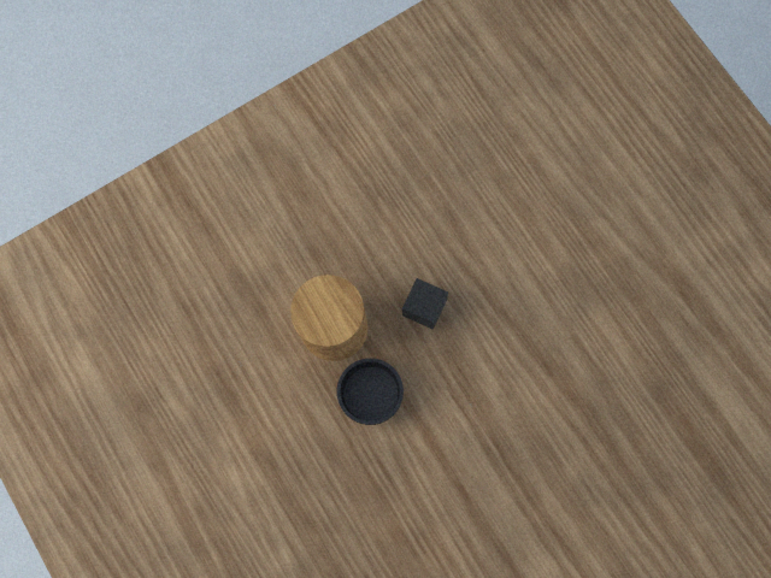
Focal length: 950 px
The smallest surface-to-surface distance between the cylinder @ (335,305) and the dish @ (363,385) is 11 millimetres.
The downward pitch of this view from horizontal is 76°.
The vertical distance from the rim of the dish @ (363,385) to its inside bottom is 17 millimetres.
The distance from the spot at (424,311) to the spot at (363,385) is 91 millimetres.
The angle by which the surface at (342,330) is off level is 0°.
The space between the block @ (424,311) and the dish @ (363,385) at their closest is 50 millimetres.
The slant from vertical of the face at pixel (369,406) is 90°.
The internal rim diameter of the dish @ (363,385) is 55 millimetres.
